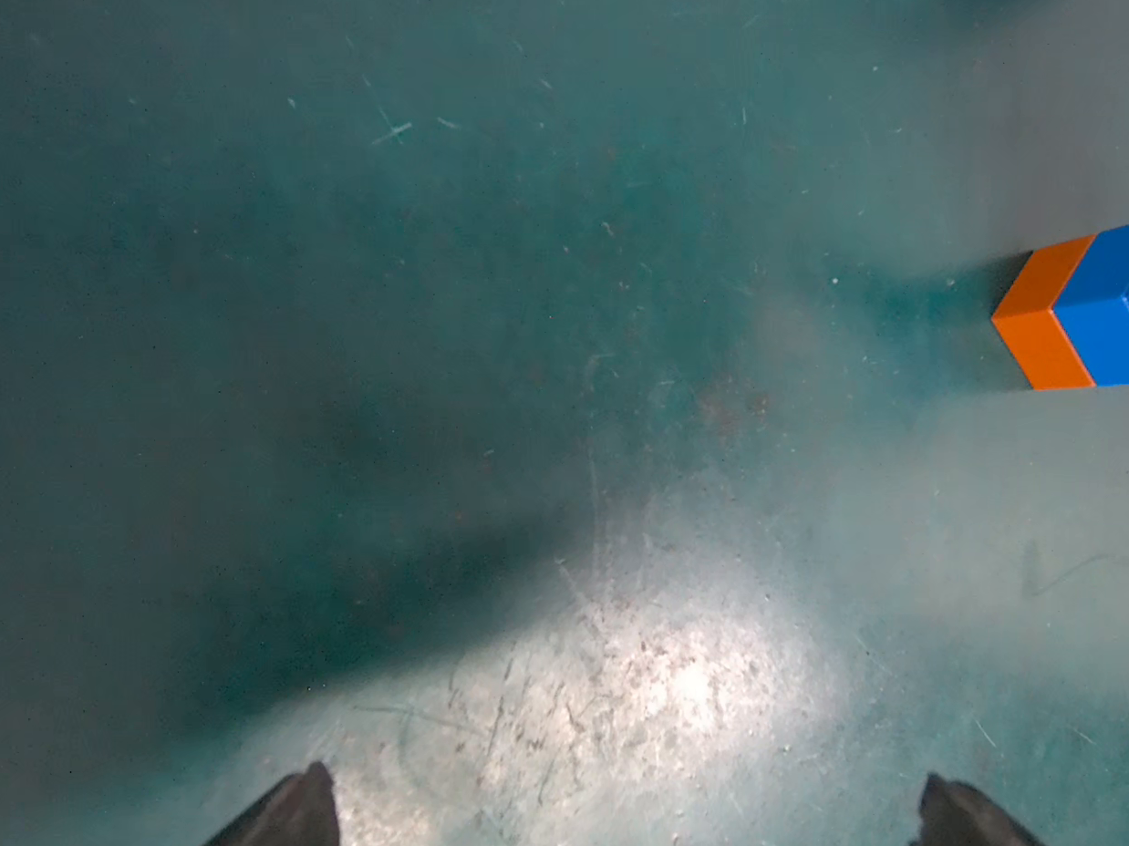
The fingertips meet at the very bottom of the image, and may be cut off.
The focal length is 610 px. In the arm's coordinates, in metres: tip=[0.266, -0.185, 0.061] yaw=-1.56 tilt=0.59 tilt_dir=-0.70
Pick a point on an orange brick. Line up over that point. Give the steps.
Orange brick: pixel (1023, 319)
Spot straight below the gripper: (542, 700)
Error right in the picture ≈ 0.144 m
Error up in the picture ≈ 0.090 m
Picture right, in the arm's axes = (cos(yaw), sin(yaw)) = (cos(-1.56), sin(-1.56)) = (0.011, -1.000)
Picture up, in the arm's axes = (-sin(yaw), cos(yaw)) = (1.000, 0.011)
Move = error right * picture right + error up * picture up = 0.144 * (0.011, -1.000) + 0.090 * (1.000, 0.011) = (0.092, -0.143) m
Goal = tip + move = (0.266, -0.185) + (0.092, -0.143) = (0.358, -0.328) m
Length of the move = sqrt(0.092^2 + (-0.143)^2) = 0.170 m
Lined up before the move (within 0.02 m)? 0.170 >= 0.02, so no
